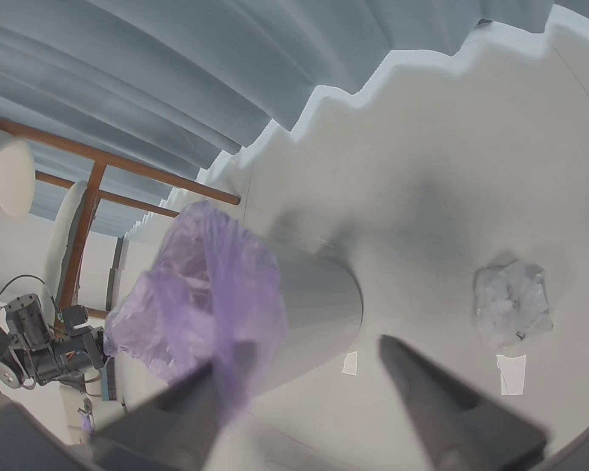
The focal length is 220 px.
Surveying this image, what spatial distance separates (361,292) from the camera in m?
0.338

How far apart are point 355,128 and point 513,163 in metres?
0.296

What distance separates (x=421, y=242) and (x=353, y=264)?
117mm

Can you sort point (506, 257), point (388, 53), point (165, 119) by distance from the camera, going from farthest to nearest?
1. point (165, 119)
2. point (388, 53)
3. point (506, 257)

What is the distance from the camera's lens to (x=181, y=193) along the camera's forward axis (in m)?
1.052

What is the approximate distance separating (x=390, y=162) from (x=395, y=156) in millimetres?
14

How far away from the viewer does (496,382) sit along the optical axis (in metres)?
0.173

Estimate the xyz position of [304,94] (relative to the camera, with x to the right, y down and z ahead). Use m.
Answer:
(0.017, -0.342, 0.479)

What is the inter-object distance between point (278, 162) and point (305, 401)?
546 mm

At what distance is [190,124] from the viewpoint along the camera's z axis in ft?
1.790

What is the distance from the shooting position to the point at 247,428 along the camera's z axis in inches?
17.43

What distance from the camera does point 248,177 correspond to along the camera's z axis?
25.59 inches

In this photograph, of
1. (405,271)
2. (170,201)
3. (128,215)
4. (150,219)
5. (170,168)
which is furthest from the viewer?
(128,215)

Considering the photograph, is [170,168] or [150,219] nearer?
[170,168]

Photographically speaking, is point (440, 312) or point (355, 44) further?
point (355, 44)

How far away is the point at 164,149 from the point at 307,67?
1.815 feet

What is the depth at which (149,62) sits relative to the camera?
1.204 ft

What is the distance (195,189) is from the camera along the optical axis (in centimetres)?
55.5

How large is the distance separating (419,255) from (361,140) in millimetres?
246

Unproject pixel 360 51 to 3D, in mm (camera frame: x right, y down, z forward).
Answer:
(117, -352, 330)

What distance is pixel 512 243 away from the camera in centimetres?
20.2

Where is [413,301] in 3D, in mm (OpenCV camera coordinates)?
(167, 96, 279)

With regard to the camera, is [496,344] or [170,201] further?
[170,201]
